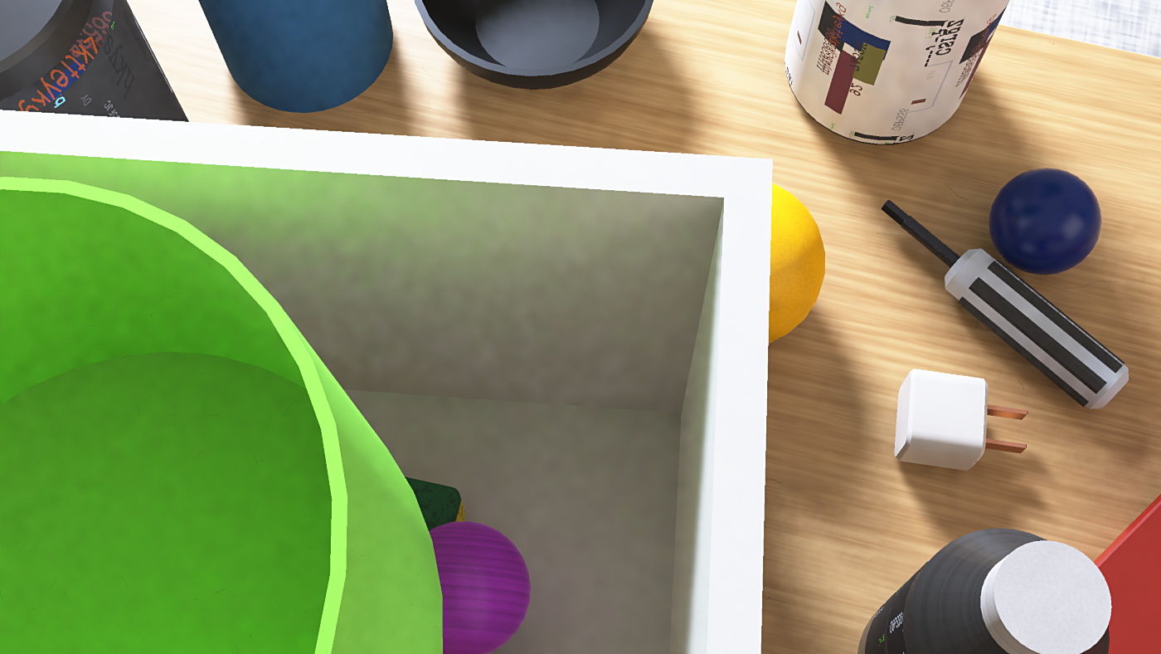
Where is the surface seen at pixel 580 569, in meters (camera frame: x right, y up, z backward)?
(0.000, -0.085, -0.474)

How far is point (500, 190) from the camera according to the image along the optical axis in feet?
1.139

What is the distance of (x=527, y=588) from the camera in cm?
42.5

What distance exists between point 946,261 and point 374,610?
30.8 cm

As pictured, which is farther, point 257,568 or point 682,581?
point 682,581

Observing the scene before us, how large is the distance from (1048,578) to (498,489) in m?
0.201

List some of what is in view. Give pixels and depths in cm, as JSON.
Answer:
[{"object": "charger", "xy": [947, 421], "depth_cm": 47.2}]

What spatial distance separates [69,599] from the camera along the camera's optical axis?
1.154 ft

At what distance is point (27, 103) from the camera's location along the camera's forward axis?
0.403 m

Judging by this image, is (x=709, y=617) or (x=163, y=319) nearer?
(x=709, y=617)

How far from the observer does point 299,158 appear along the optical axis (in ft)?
1.136

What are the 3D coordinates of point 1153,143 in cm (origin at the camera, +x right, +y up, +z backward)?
(22.9, 7.3, -54.2)

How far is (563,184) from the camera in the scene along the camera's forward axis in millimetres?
343

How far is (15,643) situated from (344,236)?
136 millimetres

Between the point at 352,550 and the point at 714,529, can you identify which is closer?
the point at 352,550

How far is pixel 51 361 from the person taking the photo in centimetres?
37.0

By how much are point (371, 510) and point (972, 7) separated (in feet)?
0.949

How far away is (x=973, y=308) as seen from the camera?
0.502 metres
